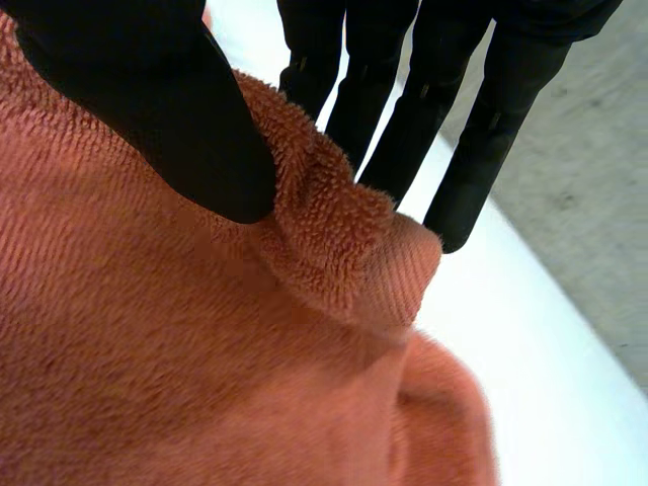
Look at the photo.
Measured in 3D, the distance from the point at (571,443) to the point at (556,405) is 1 in.
Relative to the point at (571,443), the point at (646,144) is further back by 6 in.
The camera sees the point at (605,175) at a depth of 19 in.
The camera sees the point at (387,160) at a depth of 6 in.
From where the picture was taken, the point at (554,306) is about 19 in away.
The range from the camera to the point at (529,167) is 21 in.
The depth of the point at (556,405) is 13 in.
The distance separating the point at (554,306) and the point at (646,144) is roughly 9 in.
